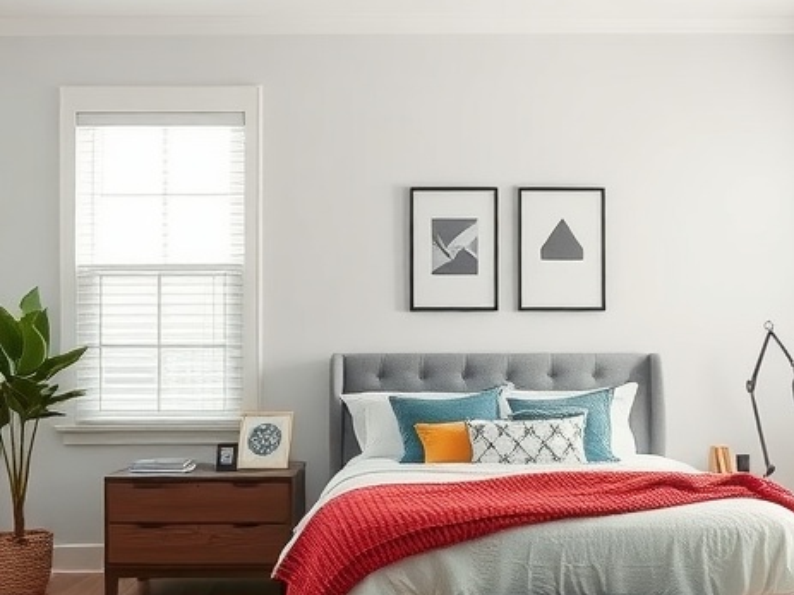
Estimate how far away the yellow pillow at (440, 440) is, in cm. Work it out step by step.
Edge pixels: (417, 440), (471, 440)
Physical size ≈ 22.7 cm
Size in the image = 471 − 417 = 54 px
Focal length ≈ 1260 px
Distance from the camera = focal length × physical size / size in the image = 1260 × 22.7 / 54 = 529.7 cm
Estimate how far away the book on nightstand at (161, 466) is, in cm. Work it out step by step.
Edge pixels: (126, 467), (197, 467)
Physical size ≈ 32.1 cm
Size in the image = 197 − 126 = 71 px
Distance from the camera = focal length × physical size / size in the image = 1260 × 32.1 / 71 = 569.7 cm
